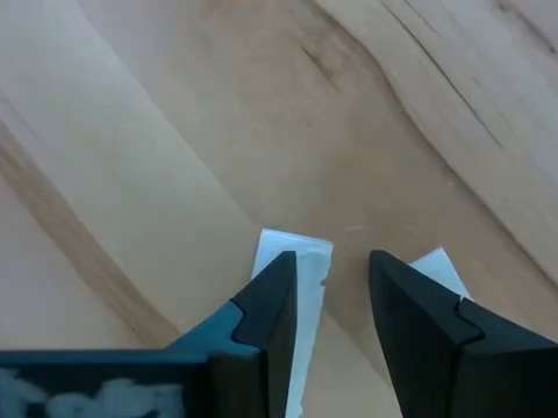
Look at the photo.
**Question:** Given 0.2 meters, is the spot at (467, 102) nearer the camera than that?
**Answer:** yep

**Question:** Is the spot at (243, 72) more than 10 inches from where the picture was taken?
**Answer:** nope

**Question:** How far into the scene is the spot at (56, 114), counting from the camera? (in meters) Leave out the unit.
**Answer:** 0.126

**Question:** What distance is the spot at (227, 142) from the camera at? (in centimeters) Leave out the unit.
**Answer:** 11.5

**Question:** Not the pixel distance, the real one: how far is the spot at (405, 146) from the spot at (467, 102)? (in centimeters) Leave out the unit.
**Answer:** 2.1

